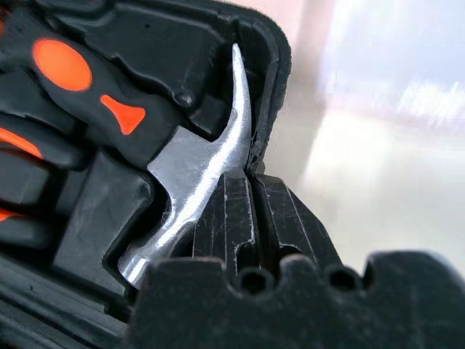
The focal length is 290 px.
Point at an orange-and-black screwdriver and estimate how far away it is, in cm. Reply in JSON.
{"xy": [138, 120], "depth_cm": 12.0}
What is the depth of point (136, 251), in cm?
11.6
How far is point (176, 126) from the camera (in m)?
0.12
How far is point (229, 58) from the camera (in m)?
0.13
